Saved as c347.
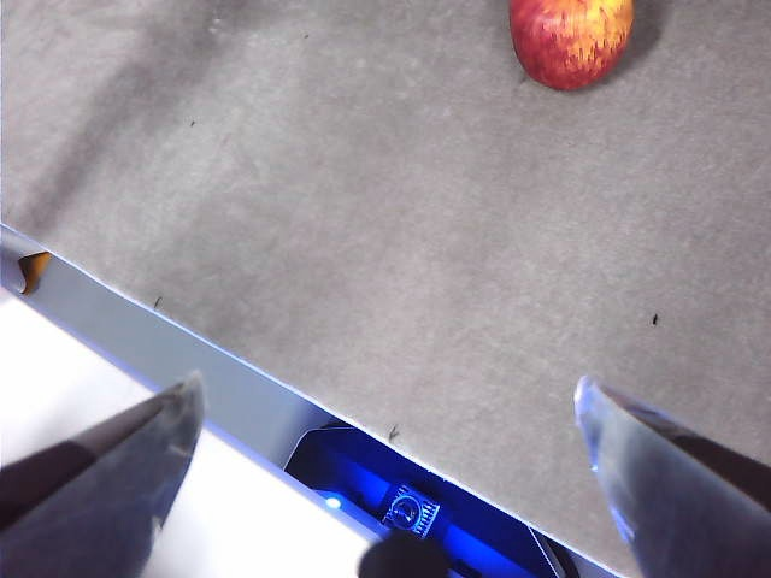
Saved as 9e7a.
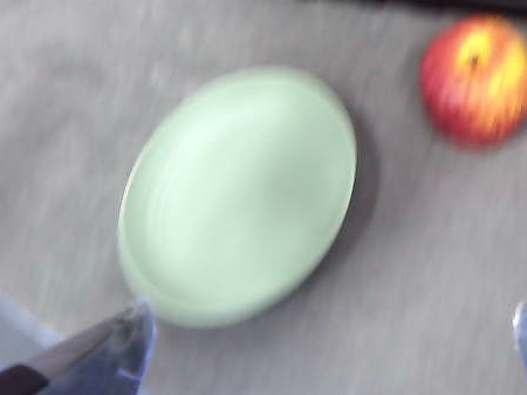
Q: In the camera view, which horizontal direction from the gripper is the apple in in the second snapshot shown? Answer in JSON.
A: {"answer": "right"}
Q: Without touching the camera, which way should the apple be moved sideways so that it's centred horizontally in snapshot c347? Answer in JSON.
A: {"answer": "left"}
